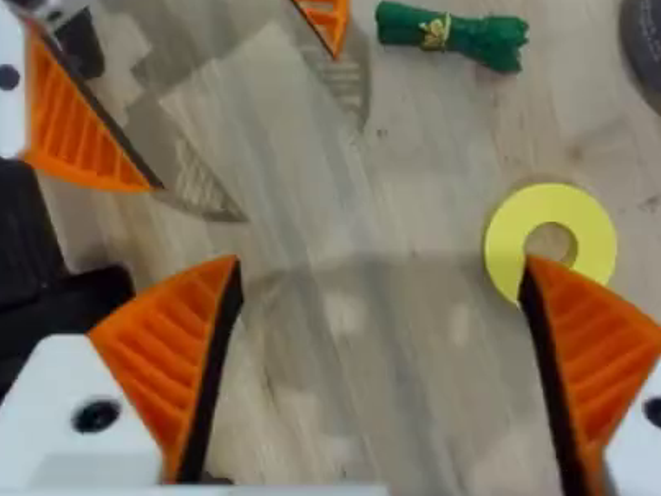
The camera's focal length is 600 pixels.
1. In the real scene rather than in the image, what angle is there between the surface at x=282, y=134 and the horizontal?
0°.
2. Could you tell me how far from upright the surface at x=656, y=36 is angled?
7°.
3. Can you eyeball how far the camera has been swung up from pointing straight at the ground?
4°.
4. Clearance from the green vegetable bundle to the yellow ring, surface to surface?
0.075 meters.
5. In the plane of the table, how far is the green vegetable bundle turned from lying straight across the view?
4°.
